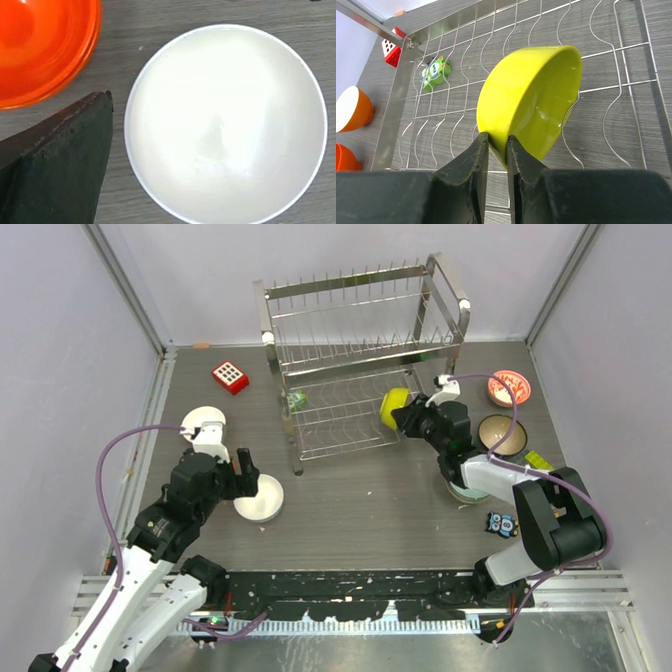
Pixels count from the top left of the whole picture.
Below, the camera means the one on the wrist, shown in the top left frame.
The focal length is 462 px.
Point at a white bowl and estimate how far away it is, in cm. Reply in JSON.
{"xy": [225, 125], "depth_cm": 30.9}
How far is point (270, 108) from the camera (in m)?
0.300
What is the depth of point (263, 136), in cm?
30.3
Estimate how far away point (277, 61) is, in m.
0.282
